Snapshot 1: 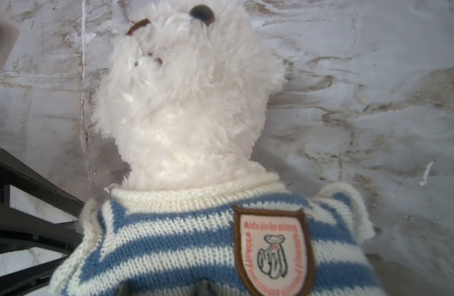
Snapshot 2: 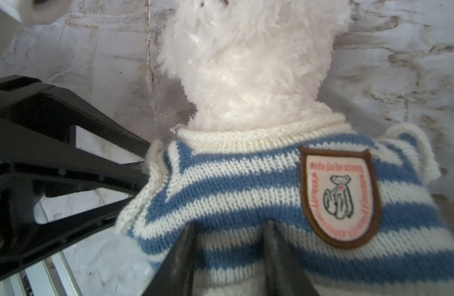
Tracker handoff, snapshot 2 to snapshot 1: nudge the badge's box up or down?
Down.
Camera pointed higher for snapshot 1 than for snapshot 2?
Yes.
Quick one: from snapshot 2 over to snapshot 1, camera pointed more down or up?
Up.
